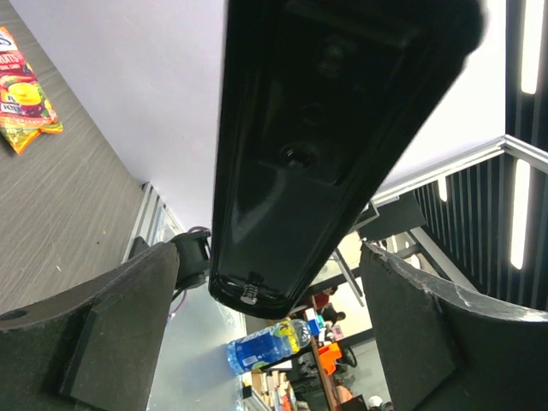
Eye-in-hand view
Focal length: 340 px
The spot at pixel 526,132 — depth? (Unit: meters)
2.461 meters
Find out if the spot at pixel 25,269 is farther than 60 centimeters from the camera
no
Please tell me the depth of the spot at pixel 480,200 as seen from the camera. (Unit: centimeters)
334.5 centimeters
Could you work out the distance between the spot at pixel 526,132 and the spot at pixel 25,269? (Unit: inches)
120.3 inches
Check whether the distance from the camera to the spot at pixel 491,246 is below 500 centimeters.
yes
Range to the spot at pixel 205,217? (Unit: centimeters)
90.3 centimeters
